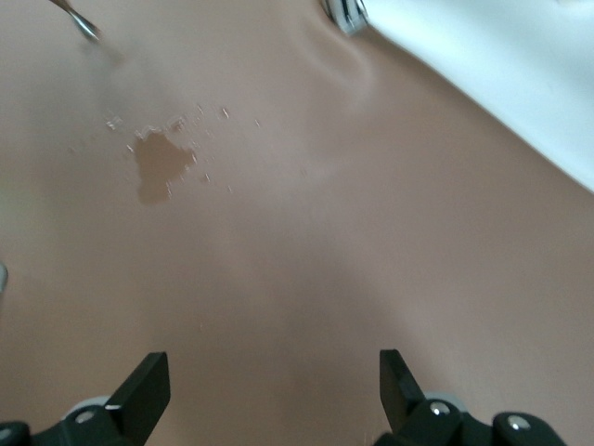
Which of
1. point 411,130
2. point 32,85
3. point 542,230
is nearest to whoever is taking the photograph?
point 542,230

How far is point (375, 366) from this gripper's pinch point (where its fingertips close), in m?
0.273

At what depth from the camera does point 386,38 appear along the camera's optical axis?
56.6 cm

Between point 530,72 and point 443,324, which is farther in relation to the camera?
point 530,72

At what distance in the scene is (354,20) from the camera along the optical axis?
1.943ft

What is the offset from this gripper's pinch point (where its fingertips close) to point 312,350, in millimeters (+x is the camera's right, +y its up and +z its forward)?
(26, -90, 263)

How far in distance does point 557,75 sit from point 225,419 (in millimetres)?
608

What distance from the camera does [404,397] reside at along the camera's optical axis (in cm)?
11.5

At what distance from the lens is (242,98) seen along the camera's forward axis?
2.015ft

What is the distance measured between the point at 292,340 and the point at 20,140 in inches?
30.00

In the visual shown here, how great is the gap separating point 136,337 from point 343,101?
0.459 meters

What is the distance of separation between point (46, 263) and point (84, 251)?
8.2cm

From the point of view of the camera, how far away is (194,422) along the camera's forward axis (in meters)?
0.439

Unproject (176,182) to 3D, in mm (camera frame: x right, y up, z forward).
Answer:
(-202, 69, 591)

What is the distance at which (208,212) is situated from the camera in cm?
54.9

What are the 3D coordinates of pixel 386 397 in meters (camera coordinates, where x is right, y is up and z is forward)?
(0.034, -0.068, 0.140)

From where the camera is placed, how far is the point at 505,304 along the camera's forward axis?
382 mm

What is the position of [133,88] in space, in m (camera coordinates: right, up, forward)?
(-0.336, 0.274, 0.721)

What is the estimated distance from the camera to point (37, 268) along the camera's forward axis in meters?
0.620

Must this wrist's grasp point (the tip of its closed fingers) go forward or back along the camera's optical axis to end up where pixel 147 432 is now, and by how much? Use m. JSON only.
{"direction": "back", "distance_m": 0.037}

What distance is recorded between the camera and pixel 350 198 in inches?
19.05

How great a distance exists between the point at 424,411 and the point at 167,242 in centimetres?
50.9

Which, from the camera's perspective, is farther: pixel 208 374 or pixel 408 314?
pixel 208 374

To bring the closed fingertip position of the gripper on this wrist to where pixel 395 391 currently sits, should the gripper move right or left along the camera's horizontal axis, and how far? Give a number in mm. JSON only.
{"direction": "right", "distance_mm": 45}

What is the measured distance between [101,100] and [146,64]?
0.119m

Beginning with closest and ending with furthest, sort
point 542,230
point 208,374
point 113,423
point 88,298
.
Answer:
point 113,423 < point 542,230 < point 208,374 < point 88,298

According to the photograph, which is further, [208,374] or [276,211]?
[276,211]
